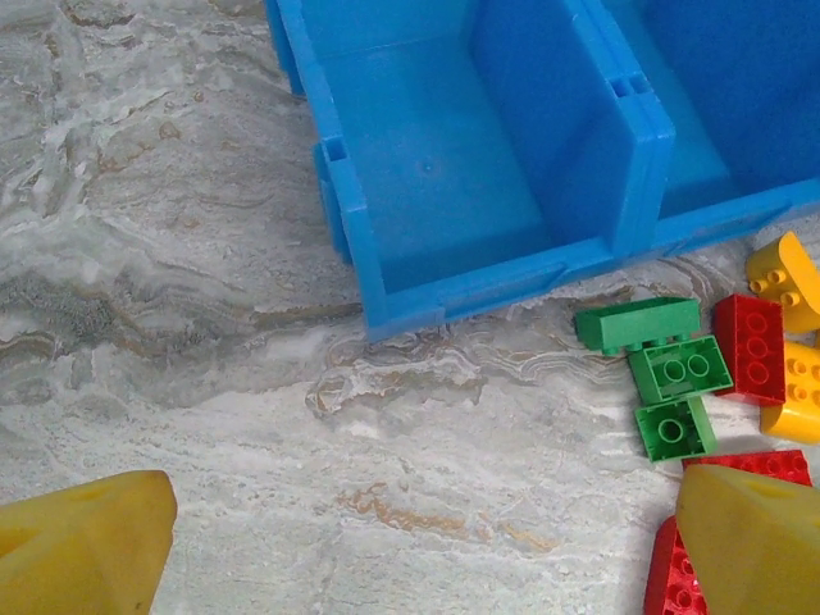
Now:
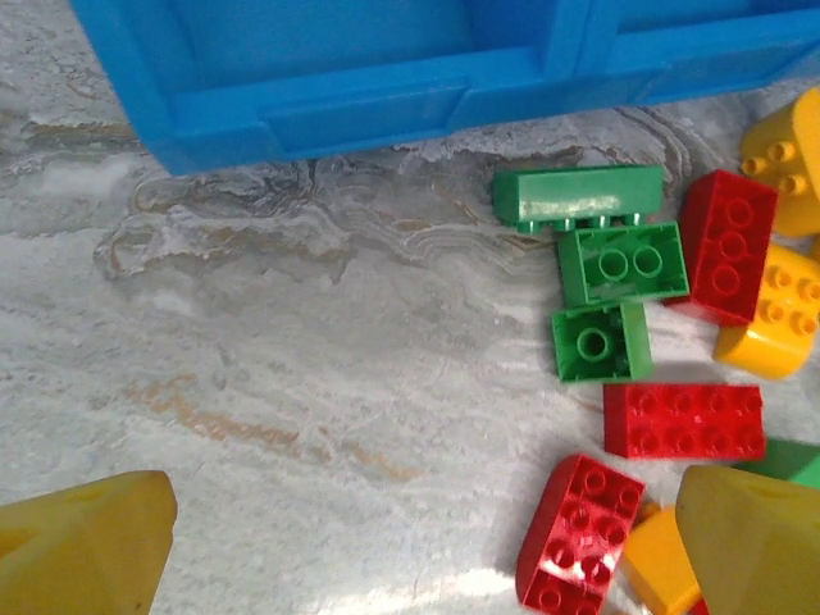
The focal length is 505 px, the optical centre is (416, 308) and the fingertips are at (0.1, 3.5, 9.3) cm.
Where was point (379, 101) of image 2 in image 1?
[509, 284]
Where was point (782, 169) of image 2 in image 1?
[780, 288]
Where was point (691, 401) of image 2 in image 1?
[752, 467]
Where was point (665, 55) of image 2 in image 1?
[688, 229]
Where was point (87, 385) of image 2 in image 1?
[311, 497]
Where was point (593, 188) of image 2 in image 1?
[652, 320]
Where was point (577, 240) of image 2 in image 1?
[645, 356]
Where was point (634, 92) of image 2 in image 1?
[668, 251]
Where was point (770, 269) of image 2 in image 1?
[789, 361]
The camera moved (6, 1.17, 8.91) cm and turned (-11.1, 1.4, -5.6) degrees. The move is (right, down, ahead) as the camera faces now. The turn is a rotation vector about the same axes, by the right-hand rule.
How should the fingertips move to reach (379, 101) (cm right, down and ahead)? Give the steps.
Match in image 1: (509, 284)
Lens distortion: small
Without the rotation = (509, 284) rotated by (11.1, -1.4, 5.6) degrees = (505, 193)
Shift in x = 505 - 379 = 126 px
Pixels from centre = 505 - 416 = 89 px
Depth = (focal length * move right - pixels from centre * move ahead) / shift = (505 * 6 - 89 * 8.91) / 126 = (3030 - 792.99) / 126 = 2237.01 / 126 = 17.8 cm
Right of the camera = (x - centre x) * depth / focal length = (379 - 416) * 17.8 / 505 = -1.3 cm
Down from the camera = (y - centre y) * depth / focal length = (101 - 308) * 17.8 / 505 = -7.3 cm
From the fingertips = (right, down, depth) - fingertips = (-1.3, -7.3, 17.8) - (0.1, 3.5, 9.3) = (-1.4, -10.8, 8.5) cm
Between the fingers? no
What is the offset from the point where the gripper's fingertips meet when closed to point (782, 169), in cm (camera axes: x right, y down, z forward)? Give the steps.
Match in image 1: (780, 288)
Lens distortion: small
Without the rotation = (780, 288) rotated by (11.1, -1.4, 5.6) degrees = (773, 225)
Shift in y = 225 - 169 = 56 px
Pixels from centre = 225 - 308 = -83 px
Depth = (focal length * move down - pixels from centre * move ahead) / shift = (505 * 1.17 - (-83) * 8.91) / 56 = (590.85 - (-739.53)) / 56 = 1330.38 / 56 = 23.8 cm
Right of the camera: about 17.5 cm
Down from the camera: about -6.6 cm
From the fingertips = (right, down, depth) - fingertips = (17.5, -6.6, 23.8) - (0.1, 3.5, 9.3) = (17.4, -10.1, 14.5) cm
Between the fingers? no
